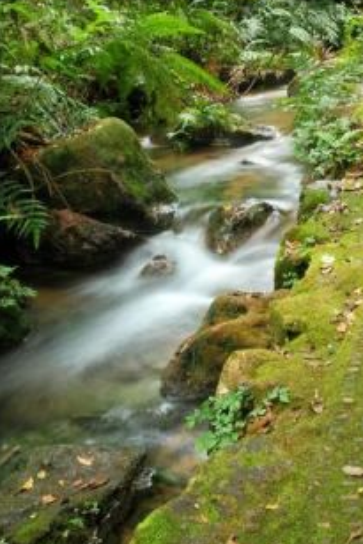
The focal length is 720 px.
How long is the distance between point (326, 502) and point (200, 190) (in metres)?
5.42

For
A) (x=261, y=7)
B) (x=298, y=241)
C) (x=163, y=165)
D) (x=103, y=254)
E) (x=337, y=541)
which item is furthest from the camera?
(x=261, y=7)

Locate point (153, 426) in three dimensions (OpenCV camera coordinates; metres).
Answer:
(-0.16, 0.89, 4.37)

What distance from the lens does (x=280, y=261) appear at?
481 cm

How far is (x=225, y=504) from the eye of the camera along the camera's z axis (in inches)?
104

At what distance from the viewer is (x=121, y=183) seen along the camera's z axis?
6567 mm

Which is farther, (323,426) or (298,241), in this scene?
(298,241)

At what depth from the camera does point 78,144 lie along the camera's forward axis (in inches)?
252

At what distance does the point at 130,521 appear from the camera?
3.65 metres

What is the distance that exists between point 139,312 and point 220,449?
106 inches

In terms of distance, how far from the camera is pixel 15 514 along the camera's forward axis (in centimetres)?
353

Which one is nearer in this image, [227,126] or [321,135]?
[321,135]

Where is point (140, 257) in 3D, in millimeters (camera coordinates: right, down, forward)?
(-363, -134, 6455)

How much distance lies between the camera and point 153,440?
14.0ft

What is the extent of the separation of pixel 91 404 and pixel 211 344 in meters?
0.97

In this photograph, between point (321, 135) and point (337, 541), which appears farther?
point (321, 135)

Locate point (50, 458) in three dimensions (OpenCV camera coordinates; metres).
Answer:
(-0.67, 0.94, 3.86)

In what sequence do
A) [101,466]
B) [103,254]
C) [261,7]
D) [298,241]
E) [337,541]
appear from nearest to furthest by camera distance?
[337,541]
[101,466]
[298,241]
[103,254]
[261,7]

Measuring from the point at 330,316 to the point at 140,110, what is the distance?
635 cm

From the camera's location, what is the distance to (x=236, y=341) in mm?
4151

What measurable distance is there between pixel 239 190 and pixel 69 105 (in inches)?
85.1

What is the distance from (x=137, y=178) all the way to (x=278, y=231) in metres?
1.45

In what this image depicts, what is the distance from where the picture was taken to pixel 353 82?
9669 millimetres
